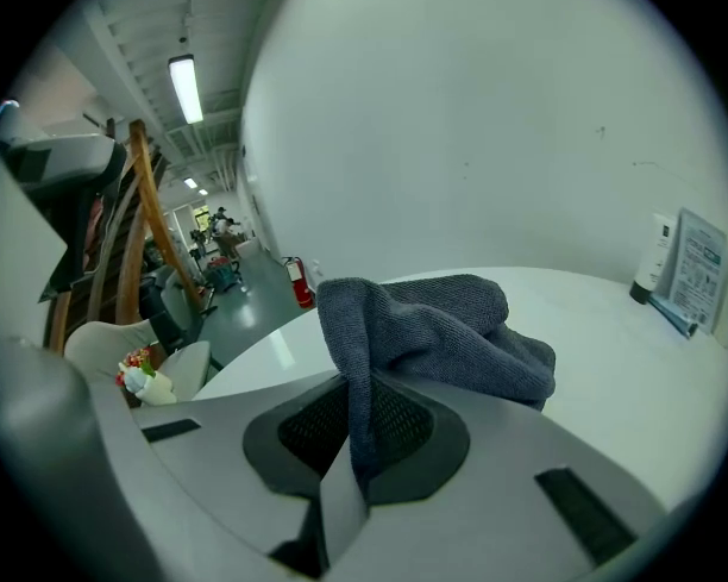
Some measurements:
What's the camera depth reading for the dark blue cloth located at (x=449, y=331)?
10.2 cm

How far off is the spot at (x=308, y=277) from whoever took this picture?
152.8 cm

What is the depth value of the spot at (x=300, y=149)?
72.4 cm

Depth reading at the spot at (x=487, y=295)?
10.9 cm

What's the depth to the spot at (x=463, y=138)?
24.9 cm

